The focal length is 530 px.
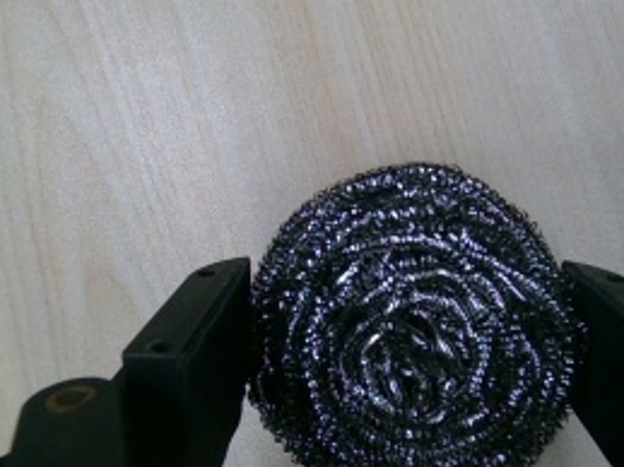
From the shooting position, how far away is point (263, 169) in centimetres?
12.4

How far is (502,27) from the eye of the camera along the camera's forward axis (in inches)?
4.61

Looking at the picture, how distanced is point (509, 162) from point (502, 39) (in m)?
0.028

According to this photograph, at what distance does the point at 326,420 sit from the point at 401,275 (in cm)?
2.5

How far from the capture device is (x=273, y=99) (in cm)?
12.5

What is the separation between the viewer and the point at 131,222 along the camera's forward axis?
0.128 metres

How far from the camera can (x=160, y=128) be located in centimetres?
12.8

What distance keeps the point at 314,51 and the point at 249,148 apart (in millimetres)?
27

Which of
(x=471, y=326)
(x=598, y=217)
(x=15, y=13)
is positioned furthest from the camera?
(x=15, y=13)

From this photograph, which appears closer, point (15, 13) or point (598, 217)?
point (598, 217)

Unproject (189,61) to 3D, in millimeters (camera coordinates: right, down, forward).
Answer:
(-29, -41, 128)

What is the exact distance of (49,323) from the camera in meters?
0.131

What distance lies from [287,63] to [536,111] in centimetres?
5.8

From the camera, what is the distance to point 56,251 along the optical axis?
0.429 ft

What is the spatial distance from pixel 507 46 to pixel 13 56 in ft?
0.387

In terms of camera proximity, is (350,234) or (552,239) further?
(552,239)

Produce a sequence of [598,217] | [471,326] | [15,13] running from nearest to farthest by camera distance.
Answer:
1. [471,326]
2. [598,217]
3. [15,13]

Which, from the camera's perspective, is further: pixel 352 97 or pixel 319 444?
pixel 352 97

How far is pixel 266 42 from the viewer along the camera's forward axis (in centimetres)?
12.5

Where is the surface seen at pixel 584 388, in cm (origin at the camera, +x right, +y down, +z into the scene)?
(4.4, 2.5, 8.1)

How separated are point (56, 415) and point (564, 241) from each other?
0.334 ft

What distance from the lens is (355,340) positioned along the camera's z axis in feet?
0.252

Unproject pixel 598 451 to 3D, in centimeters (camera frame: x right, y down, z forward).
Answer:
(6.4, 4.9, 11.0)
